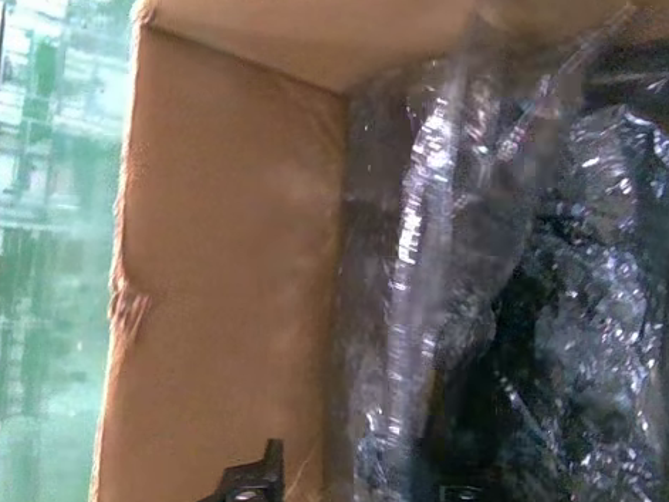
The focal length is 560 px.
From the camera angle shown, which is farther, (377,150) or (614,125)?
(377,150)

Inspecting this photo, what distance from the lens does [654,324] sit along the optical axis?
0.17 m

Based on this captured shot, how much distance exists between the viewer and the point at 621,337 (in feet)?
0.58

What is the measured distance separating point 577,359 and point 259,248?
0.443 ft

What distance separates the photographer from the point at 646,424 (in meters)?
0.17

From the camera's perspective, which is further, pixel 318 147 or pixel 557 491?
pixel 318 147

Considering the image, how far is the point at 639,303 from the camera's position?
0.17 m

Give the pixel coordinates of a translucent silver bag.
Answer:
(423, 272)

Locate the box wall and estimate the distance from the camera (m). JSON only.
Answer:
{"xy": [219, 272], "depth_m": 0.235}

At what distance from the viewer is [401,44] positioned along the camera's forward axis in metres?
0.22

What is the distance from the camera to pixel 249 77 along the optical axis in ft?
0.79

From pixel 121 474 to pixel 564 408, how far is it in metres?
0.17

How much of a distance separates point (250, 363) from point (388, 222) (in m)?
0.09

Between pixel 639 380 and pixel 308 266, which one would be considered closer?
pixel 639 380

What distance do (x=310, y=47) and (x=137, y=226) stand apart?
99 millimetres

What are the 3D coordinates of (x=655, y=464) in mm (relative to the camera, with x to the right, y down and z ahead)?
(97, 64, 167)

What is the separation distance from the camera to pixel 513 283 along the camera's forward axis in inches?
8.06

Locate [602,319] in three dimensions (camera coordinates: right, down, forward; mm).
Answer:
(87, 22, 181)

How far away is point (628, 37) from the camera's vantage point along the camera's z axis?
0.18 metres
